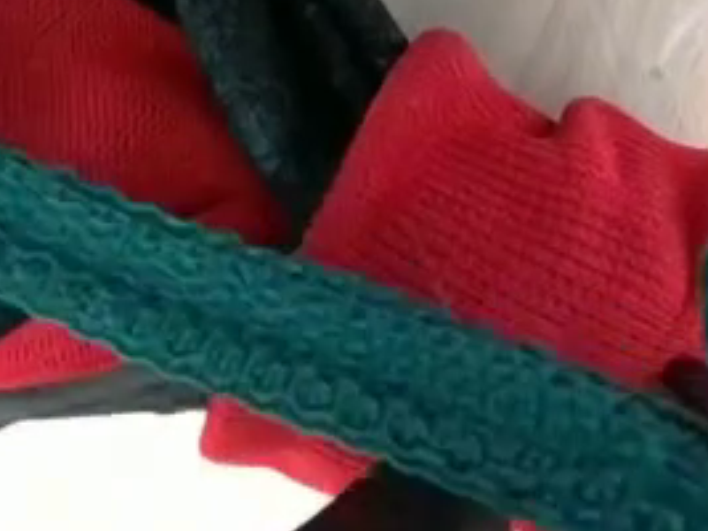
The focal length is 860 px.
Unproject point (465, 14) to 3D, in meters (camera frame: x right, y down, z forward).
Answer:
(0.017, -0.039, 0.131)

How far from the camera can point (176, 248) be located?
92 millimetres

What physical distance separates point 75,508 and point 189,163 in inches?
2.82

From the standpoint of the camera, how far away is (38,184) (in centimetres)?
9.4

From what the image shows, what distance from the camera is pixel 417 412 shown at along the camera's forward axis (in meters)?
0.084

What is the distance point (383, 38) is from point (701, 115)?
0.054 meters

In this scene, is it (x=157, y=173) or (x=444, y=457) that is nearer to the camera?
(x=444, y=457)

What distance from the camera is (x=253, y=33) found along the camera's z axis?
117mm

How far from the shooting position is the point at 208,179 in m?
0.115

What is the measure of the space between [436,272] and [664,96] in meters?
0.058

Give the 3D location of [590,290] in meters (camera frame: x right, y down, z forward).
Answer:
(0.027, 0.003, 0.096)

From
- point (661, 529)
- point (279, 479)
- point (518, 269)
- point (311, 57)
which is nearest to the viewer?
point (661, 529)

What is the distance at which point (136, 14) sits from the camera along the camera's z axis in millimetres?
121

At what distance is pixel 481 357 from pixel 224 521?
84mm

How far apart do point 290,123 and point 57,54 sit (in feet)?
0.097

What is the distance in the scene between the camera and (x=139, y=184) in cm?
11.2

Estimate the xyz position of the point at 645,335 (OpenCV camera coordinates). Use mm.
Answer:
(33, 8, 94)

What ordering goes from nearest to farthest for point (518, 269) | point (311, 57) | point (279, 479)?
point (518, 269)
point (311, 57)
point (279, 479)

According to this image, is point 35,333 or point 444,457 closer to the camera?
point 444,457

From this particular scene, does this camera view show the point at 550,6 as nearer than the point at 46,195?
No

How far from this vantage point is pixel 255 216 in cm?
11.4

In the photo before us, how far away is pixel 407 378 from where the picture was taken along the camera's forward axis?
8.6cm

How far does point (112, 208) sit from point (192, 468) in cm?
7.0
